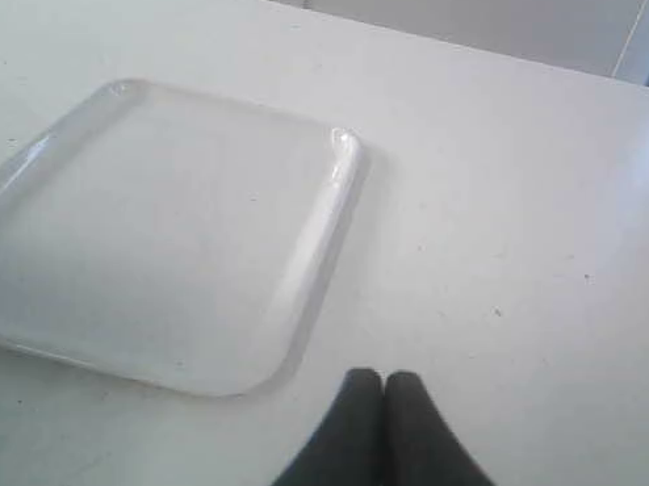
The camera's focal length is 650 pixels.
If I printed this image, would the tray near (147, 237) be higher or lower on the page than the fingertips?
In the image, the tray near (147, 237) appears higher than the fingertips.
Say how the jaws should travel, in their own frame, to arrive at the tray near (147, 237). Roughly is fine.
The gripper should go 13cm left, 5cm down and 25cm forward.
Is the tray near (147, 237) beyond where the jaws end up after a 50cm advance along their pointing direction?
Nope
